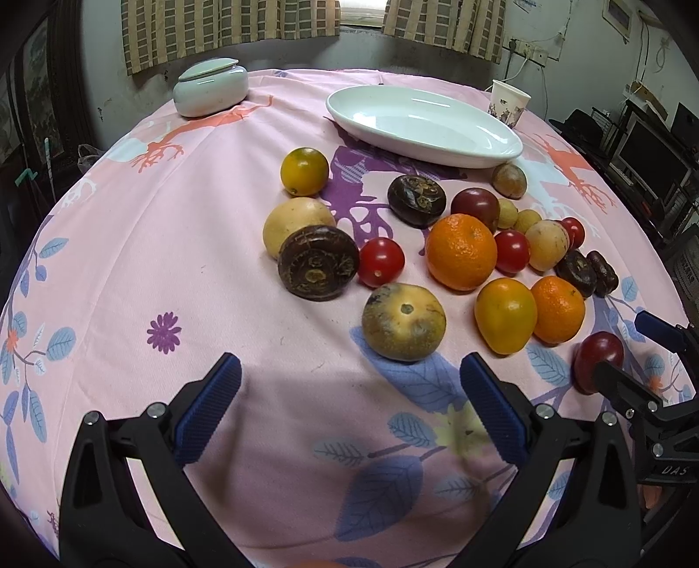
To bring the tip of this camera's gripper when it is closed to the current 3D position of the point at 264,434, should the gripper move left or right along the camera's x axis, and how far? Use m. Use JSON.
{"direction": "left", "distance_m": 0.039}

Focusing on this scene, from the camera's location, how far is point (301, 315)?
0.471ft

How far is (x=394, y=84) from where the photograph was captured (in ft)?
1.431

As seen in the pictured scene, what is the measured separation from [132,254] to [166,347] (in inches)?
3.67

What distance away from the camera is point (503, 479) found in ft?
0.292

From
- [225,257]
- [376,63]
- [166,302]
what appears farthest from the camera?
[376,63]

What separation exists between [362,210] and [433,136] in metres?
0.181

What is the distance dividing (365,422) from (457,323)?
0.256 feet

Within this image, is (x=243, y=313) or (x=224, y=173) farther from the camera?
(x=224, y=173)

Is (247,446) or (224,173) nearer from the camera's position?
(247,446)

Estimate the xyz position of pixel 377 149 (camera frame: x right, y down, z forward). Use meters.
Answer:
(0.029, -0.133, 0.258)

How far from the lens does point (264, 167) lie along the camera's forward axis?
23.0 centimetres

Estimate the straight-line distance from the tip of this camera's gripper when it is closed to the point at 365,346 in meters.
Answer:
0.010

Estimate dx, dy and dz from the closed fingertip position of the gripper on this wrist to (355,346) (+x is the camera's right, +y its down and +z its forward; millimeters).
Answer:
(3, 1, 5)

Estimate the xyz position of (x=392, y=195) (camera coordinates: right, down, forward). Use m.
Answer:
(0.031, -0.059, 0.185)

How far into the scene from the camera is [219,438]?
0.328 ft

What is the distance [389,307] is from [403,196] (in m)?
0.093

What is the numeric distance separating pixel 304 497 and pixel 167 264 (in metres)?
0.166

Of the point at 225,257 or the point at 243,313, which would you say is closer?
the point at 243,313

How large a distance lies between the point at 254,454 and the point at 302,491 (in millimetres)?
28

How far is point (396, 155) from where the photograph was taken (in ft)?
0.829

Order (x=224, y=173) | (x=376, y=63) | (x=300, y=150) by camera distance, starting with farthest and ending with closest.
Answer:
(x=376, y=63), (x=224, y=173), (x=300, y=150)

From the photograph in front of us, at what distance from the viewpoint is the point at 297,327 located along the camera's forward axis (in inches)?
5.49

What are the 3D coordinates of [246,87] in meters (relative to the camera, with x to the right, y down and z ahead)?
(-0.179, -0.329, 0.356)

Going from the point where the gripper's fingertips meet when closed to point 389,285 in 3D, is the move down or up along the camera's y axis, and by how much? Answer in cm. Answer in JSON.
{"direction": "up", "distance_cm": 3.1}

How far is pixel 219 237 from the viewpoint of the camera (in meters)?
0.175

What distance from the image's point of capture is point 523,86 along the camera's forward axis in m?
0.787
